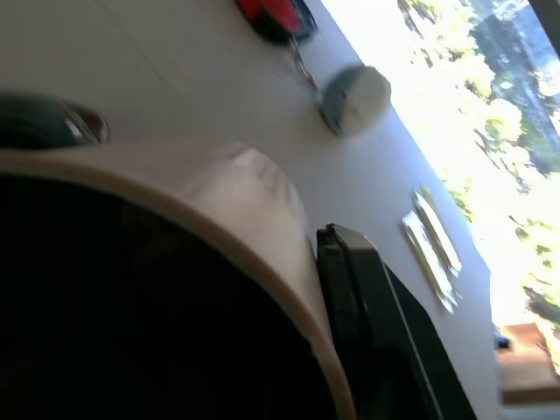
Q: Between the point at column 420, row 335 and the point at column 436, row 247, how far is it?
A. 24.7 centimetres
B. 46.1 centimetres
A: B
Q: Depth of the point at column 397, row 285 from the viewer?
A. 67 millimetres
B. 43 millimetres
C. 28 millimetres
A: A
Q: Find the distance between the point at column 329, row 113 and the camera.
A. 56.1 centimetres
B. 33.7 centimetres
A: B
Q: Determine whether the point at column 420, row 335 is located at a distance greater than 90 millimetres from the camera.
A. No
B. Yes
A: A
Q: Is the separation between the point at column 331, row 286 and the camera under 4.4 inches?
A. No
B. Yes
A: B
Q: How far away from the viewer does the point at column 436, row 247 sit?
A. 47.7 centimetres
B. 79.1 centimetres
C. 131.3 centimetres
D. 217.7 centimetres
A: A
